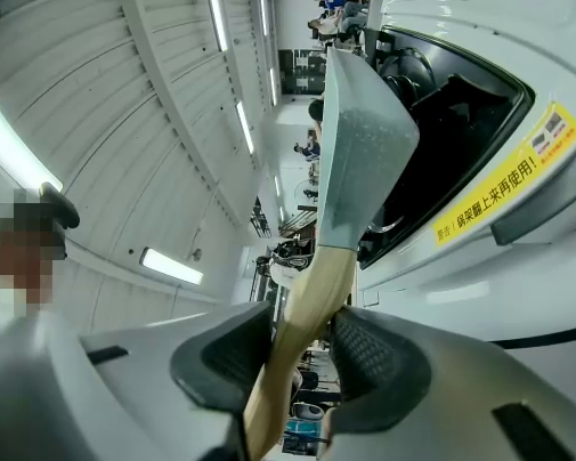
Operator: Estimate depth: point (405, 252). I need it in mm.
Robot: I'd estimate 108 millimetres.
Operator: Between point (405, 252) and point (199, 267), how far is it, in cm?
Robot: approx 357.0 centimetres
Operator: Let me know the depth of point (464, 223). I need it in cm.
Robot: Roughly 5.7 centimetres.
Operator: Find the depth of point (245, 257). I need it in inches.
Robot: Approximately 168.2 inches.
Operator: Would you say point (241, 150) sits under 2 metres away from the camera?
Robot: No
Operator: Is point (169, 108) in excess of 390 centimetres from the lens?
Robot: No
